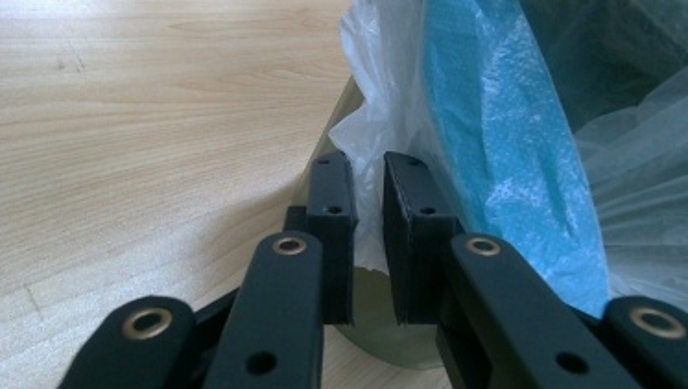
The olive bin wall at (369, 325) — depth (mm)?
About 203 millimetres

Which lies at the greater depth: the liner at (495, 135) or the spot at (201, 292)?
The spot at (201, 292)

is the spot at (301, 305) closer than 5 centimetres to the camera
No

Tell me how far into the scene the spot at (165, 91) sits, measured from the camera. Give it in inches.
About 10.1 inches

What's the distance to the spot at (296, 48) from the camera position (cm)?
About 34.5 centimetres

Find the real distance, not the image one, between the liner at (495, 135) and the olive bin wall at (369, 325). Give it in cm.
About 13.4 centimetres

